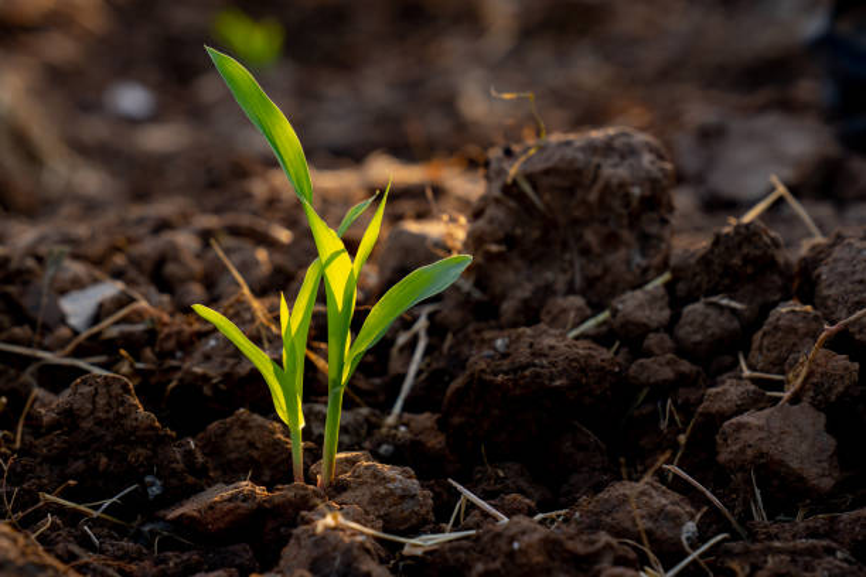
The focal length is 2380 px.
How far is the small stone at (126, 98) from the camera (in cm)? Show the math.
Edge pixels: (103, 100), (156, 100)
Physical size ≈ 5.0 cm
Size in the image = 156 − 103 = 53 px
Depth = focal length × physical size ÷ size in the image = 2380 × 5.0 ÷ 53 = 224.5 cm
